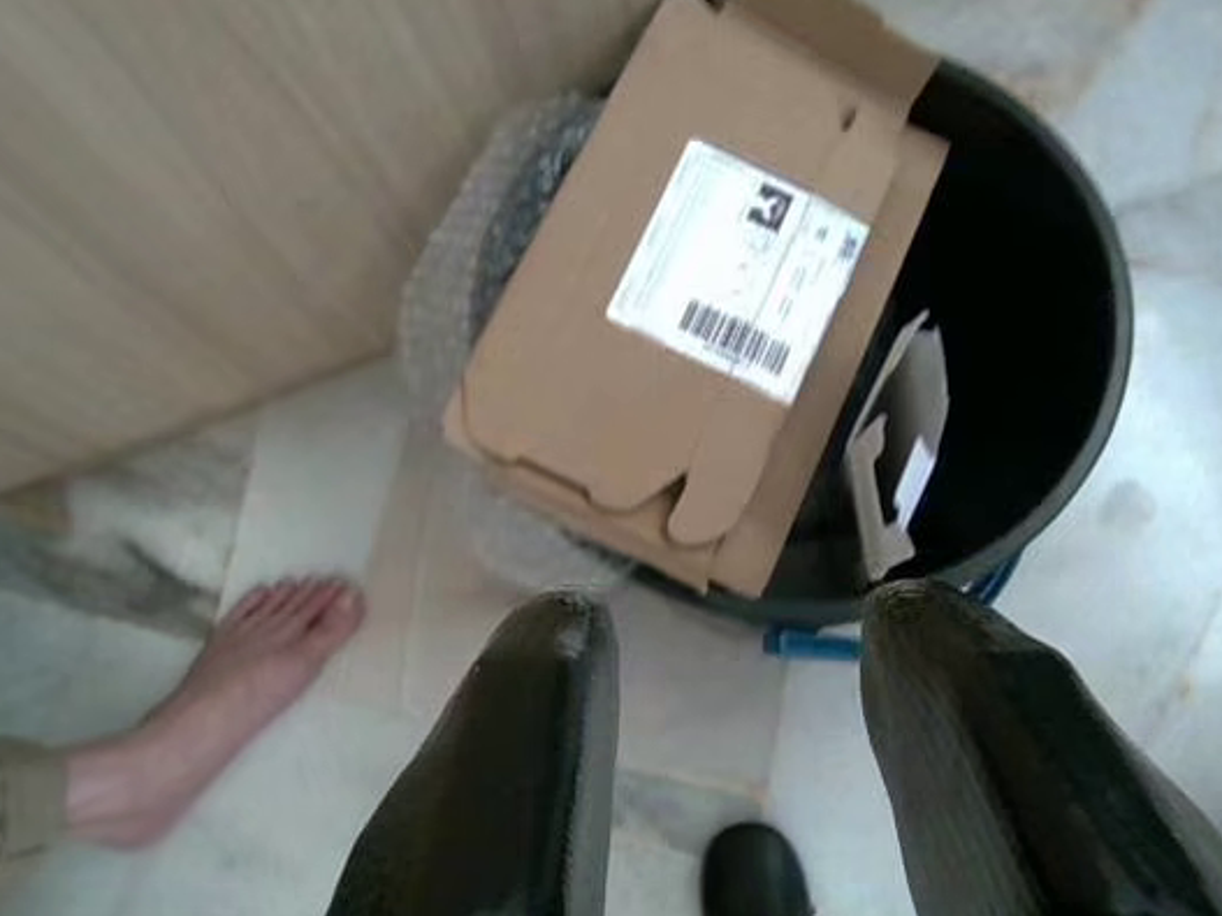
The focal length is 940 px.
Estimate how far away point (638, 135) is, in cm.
44.1
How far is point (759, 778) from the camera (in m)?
0.663
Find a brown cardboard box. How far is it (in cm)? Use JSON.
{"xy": [750, 168], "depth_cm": 44.5}
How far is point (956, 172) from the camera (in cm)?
49.2
